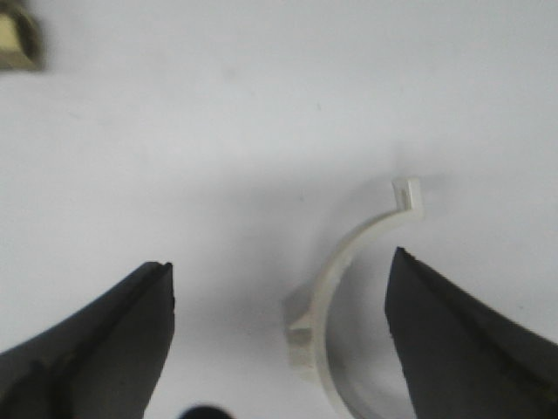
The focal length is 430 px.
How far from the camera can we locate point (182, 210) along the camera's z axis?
21.6 centimetres

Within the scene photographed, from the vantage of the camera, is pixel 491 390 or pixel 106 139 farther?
pixel 106 139

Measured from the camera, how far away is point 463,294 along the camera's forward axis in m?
0.093

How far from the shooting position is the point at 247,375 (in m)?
0.213

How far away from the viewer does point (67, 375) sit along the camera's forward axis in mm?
66

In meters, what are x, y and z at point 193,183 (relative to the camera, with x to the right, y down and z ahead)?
(-0.044, -0.003, 0.217)

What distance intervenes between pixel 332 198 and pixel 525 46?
129mm

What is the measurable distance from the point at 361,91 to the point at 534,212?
0.109m

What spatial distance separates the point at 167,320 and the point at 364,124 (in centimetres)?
15.2

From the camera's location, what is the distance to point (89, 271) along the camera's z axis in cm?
21.1

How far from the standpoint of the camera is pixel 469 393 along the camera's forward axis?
0.078m

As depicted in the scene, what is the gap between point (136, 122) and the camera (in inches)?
8.53

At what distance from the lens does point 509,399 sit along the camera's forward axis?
0.220 feet

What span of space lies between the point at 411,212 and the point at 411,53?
0.086 meters

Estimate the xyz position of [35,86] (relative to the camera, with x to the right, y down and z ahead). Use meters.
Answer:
(-0.121, -0.051, 0.214)

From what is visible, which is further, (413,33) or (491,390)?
(413,33)

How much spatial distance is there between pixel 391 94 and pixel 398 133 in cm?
2.1

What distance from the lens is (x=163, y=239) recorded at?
0.215 m

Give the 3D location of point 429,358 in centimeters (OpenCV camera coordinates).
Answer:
(3.3, 3.7, 9.5)

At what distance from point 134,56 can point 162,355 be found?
162mm

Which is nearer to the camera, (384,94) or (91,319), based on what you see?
(91,319)
